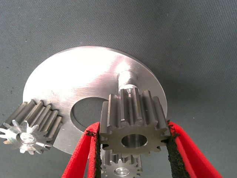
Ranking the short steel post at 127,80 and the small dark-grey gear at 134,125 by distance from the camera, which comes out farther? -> the short steel post
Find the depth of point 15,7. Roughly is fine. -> 10 centimetres
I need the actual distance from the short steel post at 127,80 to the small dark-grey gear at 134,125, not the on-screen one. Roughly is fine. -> 4 centimetres
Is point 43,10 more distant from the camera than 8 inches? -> no
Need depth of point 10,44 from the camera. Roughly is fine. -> 11 centimetres
